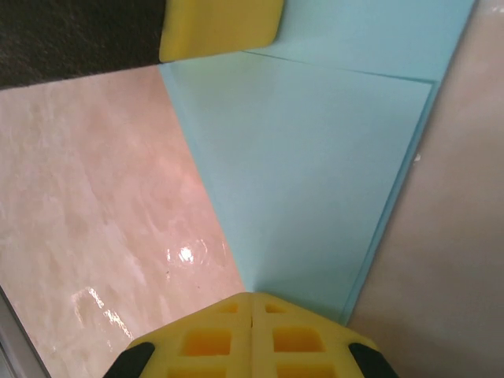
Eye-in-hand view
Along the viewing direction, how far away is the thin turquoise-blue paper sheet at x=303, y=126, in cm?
8.1 cm
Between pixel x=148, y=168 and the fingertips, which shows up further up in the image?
pixel x=148, y=168
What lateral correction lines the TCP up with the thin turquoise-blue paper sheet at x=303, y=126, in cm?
right: 1.3 cm
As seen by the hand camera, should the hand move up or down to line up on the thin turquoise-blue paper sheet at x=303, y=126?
up
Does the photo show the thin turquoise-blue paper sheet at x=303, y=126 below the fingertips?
no
